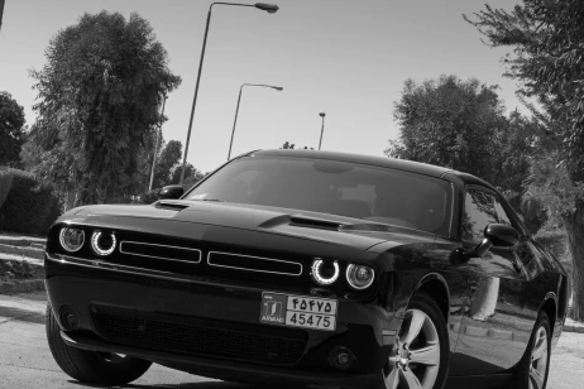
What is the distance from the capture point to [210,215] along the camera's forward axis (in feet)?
23.7

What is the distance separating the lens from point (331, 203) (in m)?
8.08

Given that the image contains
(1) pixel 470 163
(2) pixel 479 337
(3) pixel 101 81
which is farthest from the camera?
(1) pixel 470 163

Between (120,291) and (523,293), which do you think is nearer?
(120,291)

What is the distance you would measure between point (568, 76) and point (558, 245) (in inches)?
1599

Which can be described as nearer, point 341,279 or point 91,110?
point 341,279

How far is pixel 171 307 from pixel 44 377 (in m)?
1.83

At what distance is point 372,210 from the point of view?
26.7ft

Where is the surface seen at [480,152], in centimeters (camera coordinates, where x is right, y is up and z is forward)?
(1017, 228, 7079)

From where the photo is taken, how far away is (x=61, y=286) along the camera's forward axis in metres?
7.28

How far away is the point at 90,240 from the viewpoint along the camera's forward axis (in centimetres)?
723

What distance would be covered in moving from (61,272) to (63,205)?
4618 centimetres

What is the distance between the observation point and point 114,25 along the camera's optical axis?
50189 millimetres

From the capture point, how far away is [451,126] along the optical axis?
70.9 meters

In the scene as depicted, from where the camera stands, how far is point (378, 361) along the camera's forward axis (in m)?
6.87

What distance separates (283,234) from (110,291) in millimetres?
991

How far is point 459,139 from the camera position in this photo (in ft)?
229

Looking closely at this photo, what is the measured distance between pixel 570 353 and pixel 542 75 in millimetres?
5075

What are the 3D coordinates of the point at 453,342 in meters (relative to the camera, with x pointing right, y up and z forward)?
(0.94, -0.86, 7.65)

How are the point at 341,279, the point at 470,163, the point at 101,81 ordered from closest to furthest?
the point at 341,279 → the point at 101,81 → the point at 470,163

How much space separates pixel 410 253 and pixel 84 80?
43.4m

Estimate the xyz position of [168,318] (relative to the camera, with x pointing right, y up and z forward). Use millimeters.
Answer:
(-645, -653, 6936)

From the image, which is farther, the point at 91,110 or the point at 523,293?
the point at 91,110
